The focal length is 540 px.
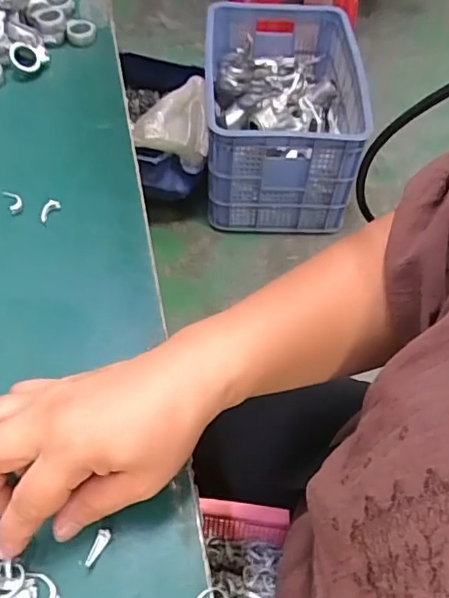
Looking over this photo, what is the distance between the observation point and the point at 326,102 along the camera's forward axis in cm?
144.9

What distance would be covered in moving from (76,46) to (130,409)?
0.41 meters

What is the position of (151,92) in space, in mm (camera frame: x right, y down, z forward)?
(-186, -518, 1482)

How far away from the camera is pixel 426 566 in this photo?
0.18 m

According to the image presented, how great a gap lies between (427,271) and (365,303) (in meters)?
0.04

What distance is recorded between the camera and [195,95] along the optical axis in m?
1.26

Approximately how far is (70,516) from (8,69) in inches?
16.06

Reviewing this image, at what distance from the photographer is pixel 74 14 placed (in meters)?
0.57

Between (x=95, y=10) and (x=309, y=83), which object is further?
(x=309, y=83)

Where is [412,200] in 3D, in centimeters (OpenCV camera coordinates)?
(11.1, -5.6, 32.6)

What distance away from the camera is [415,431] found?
0.21 meters

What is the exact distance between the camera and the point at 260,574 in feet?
1.42

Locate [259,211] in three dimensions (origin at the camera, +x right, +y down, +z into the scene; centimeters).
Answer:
(8.4, -20.0, 133.1)

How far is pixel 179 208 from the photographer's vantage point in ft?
4.54

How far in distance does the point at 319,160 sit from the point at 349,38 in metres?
0.42

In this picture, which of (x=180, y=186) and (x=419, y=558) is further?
(x=180, y=186)

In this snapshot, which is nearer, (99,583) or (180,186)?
(99,583)

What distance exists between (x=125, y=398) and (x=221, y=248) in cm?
110.3

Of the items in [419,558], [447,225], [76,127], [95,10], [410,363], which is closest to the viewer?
[419,558]

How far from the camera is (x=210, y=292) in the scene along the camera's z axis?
1281mm

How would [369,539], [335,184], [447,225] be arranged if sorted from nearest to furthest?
[369,539], [447,225], [335,184]

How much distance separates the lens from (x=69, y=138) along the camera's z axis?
0.48 meters

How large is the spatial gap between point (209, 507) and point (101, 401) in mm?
230
